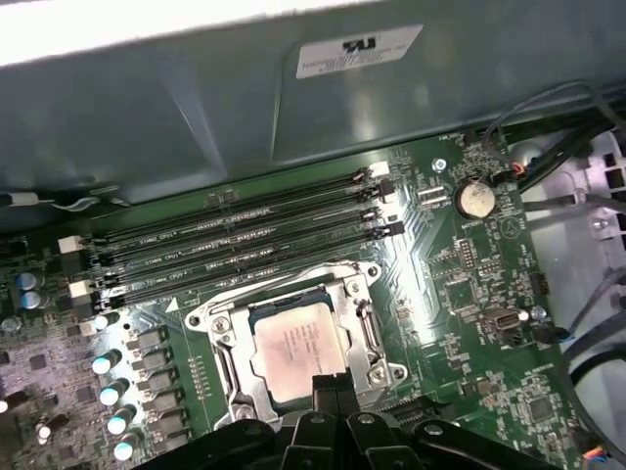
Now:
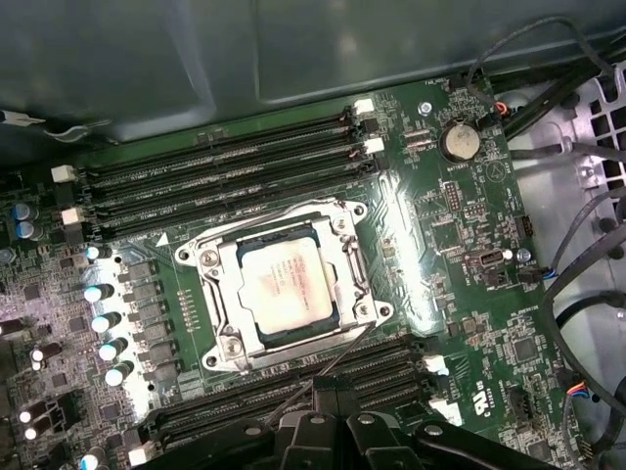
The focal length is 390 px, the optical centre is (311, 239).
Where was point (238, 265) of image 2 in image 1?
[250, 332]
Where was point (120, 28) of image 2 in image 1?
[137, 129]
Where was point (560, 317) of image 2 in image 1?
[575, 374]
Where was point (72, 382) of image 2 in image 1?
[80, 454]
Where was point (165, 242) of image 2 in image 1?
[175, 307]
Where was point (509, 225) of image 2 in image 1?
[523, 282]
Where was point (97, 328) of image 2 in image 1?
[106, 401]
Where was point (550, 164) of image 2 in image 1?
[563, 214]
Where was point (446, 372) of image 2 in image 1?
hidden
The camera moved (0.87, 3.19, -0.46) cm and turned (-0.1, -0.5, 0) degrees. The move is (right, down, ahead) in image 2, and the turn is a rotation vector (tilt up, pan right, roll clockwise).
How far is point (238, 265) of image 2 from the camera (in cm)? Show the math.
Same point in image 1: (250, 332)
Lens distortion: small
With the camera's turn undone = (250, 332) rotated by (0.1, 0.5, 0) degrees = (254, 331)
Shift in y = 331 - 265 = 66 px
Pixels from centre = 331 - 239 = 92 px
Depth = (focal length × move down - pixels from centre × move ahead) / shift = (390 × 3.19 - 92 × (-0.46)) / 66 = (1244.1 - (-42.32)) / 66 = 1286.42 / 66 = 19.5 cm
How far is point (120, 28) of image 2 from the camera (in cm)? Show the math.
Same point in image 1: (137, 129)
Lens distortion: small
With the camera's turn undone = (137, 129) rotated by (0.1, 0.5, 0) degrees = (141, 129)
Shift in y = 129 - 28 = 101 px
Pixels from centre = 129 - 239 = -110 px
Depth = (focal length × move down - pixels from centre × move ahead) / shift = (390 × 3.19 - (-110) × (-0.46)) / 101 = (1244.1 - 50.6) / 101 = 1193.5 / 101 = 11.8 cm
